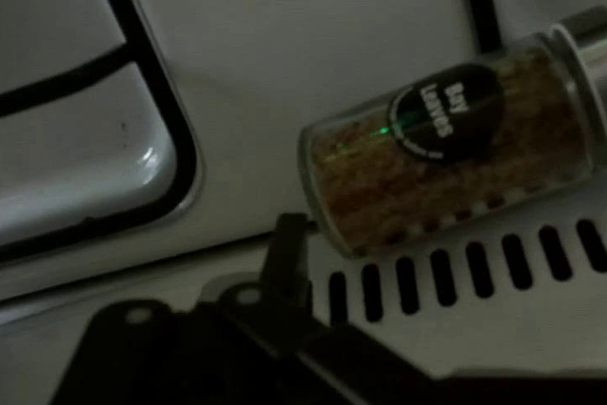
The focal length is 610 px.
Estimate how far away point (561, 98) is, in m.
0.16
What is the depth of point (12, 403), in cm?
20.0
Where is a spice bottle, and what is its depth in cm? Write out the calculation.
Position in the image: (448, 134)
Endpoints: (449, 69), (505, 205)
Apparent size = sqrt((505 - 449)^2 + (205 - 69)^2) = 147 px
Physical size ≈ 4.1 cm
Distance = focal length * physical size / apparent size = 610 * 4.1 / 147 = 17.0 cm
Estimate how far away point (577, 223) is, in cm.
18.4
